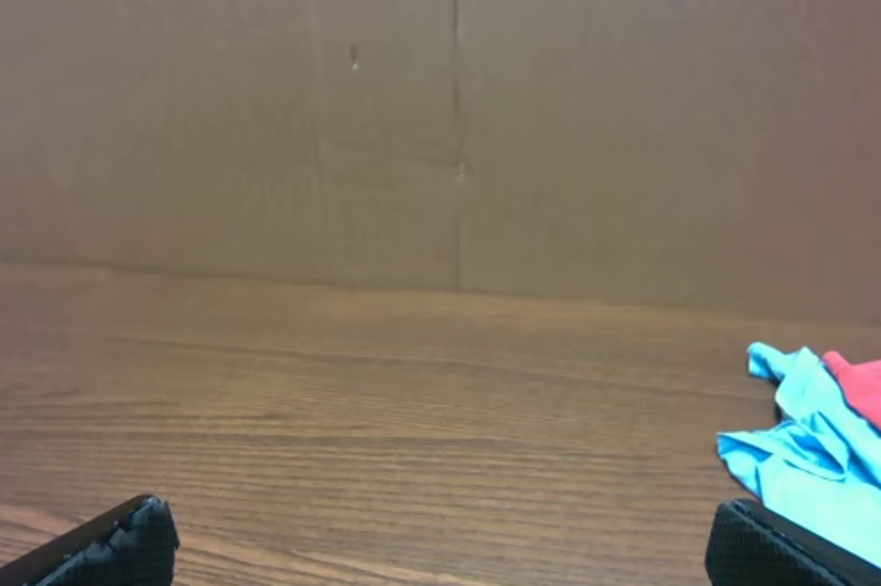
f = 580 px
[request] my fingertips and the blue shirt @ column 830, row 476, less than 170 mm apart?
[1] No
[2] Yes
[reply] [1] No
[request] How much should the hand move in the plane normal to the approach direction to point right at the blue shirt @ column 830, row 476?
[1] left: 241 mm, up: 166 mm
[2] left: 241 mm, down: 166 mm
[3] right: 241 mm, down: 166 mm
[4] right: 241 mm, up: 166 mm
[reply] [3] right: 241 mm, down: 166 mm
